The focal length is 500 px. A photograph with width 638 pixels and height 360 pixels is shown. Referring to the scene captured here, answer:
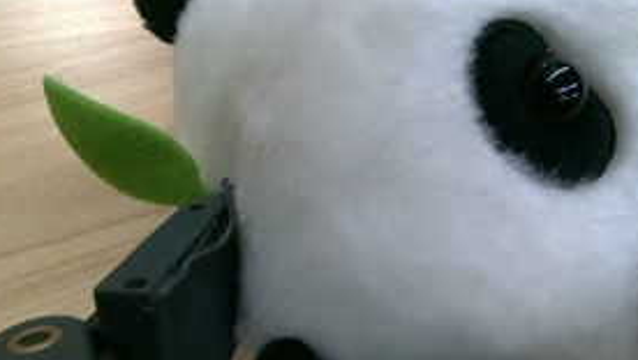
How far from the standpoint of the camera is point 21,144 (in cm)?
15.3

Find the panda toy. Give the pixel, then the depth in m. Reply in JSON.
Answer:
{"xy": [451, 215], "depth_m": 0.071}

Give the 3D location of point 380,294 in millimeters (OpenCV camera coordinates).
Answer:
(9, 17, 73)

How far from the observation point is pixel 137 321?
67mm

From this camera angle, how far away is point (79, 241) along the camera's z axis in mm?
138

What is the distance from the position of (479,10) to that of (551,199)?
0.029 meters

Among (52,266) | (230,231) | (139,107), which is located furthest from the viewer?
(139,107)

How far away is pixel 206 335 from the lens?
7.8 centimetres

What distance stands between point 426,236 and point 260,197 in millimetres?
29

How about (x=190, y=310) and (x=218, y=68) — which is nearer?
(x=190, y=310)

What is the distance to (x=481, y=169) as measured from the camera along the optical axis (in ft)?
0.233

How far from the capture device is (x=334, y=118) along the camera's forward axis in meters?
0.077

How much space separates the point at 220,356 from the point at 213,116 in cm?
4.3

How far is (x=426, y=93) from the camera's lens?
7.2 centimetres

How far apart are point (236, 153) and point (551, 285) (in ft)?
0.184

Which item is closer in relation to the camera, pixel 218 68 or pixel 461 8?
pixel 461 8

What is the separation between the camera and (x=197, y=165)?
10.2 cm

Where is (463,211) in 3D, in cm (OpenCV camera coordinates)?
(2.1, 0.4, 7.0)
